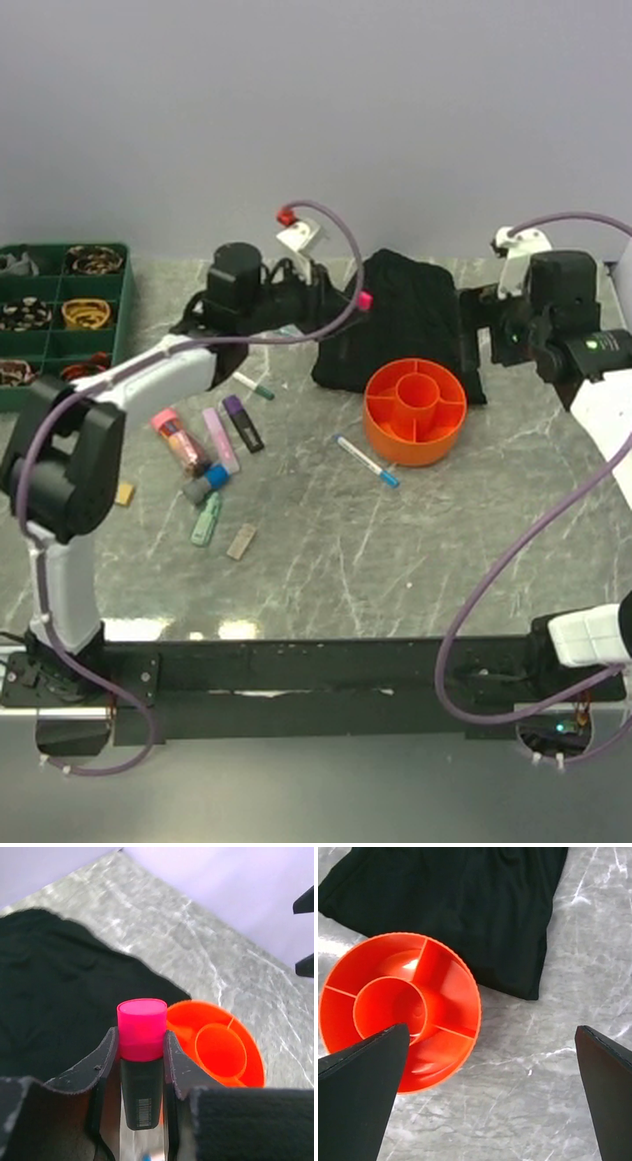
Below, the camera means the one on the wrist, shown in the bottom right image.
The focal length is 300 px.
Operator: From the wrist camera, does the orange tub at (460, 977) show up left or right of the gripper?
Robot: Left.
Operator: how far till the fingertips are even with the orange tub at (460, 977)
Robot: 0.150 meters.
